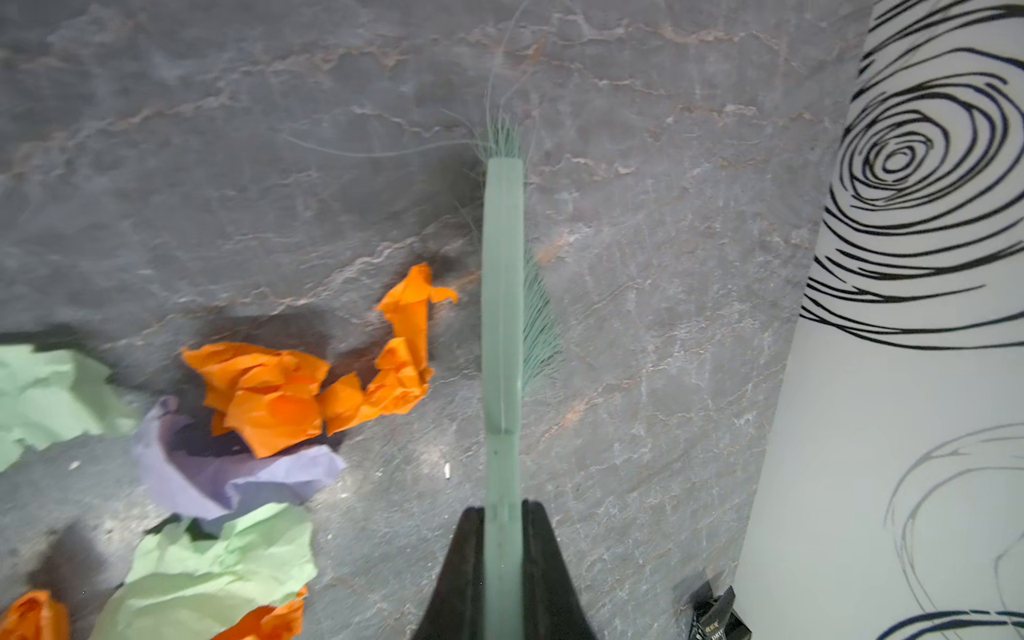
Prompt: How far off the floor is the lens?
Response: The camera is at 165 mm.

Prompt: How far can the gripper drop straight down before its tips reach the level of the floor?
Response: The drop is 95 mm.

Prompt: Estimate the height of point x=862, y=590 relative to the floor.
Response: It's 77 mm up.

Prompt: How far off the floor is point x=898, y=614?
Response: It's 101 mm up.

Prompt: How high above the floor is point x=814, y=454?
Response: It's 15 mm up.

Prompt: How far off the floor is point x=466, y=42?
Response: Its height is 0 mm.

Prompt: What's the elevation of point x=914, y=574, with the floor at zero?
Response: Its height is 102 mm.

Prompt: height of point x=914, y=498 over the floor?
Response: Its height is 87 mm.

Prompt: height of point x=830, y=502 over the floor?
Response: Its height is 38 mm.

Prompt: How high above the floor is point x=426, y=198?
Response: It's 0 mm up.

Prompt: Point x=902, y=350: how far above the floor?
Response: It's 53 mm up.

